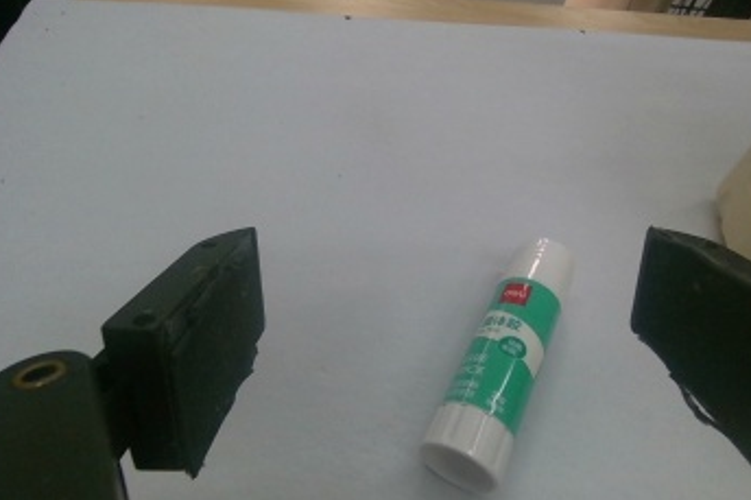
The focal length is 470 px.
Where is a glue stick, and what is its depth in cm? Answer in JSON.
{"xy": [466, 448], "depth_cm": 13.1}
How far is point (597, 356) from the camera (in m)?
0.186
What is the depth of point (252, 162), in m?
0.230
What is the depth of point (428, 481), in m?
0.146
